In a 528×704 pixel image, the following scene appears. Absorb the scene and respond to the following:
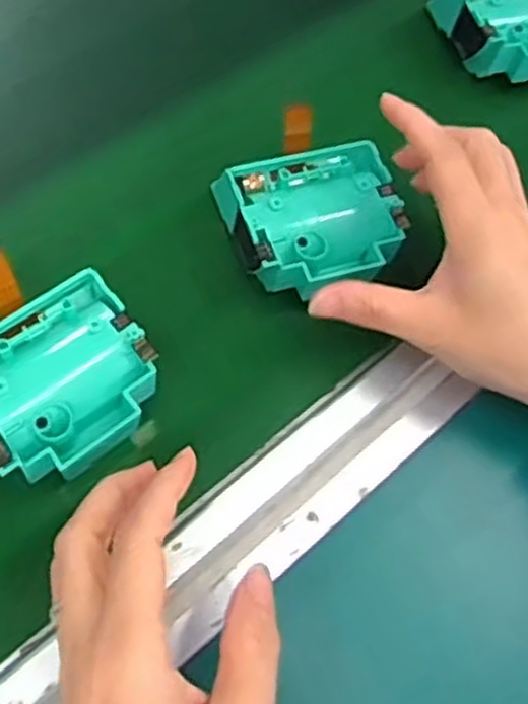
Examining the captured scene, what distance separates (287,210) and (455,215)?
0.074 meters

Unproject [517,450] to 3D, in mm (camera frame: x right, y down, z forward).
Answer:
(109, 39, 363)

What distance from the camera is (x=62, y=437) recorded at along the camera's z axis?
30.4cm

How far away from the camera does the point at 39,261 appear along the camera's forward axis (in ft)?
1.183

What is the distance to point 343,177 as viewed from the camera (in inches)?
14.04

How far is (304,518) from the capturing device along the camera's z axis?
1.093ft

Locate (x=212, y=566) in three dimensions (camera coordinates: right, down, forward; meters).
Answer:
(-0.021, 0.079, 0.321)

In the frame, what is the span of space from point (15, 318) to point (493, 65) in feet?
0.962

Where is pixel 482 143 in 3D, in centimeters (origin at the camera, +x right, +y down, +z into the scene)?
(9.3, -9.0, 32.7)

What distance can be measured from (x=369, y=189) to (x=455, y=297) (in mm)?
72

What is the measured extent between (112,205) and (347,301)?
0.451ft

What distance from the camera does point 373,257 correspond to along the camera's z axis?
34.8 cm

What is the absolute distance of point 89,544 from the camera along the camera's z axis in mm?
273

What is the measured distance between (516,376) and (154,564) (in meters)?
0.156

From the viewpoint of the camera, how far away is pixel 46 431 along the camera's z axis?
299 mm

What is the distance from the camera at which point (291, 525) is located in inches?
13.03

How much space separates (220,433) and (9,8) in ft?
2.092

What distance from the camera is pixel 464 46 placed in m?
0.427
